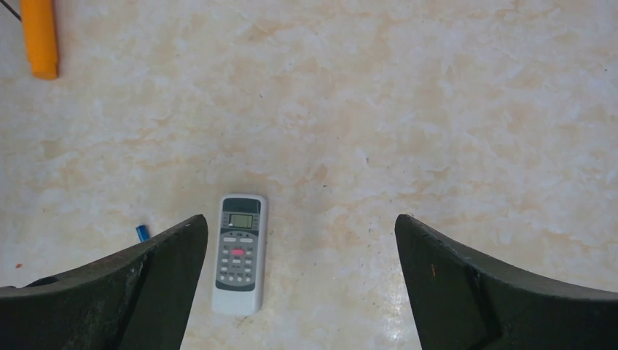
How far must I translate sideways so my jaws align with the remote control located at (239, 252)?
For the remote control located at (239, 252): 7.4 centimetres left.
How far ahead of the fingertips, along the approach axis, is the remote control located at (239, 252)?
Something like 8.3 centimetres.
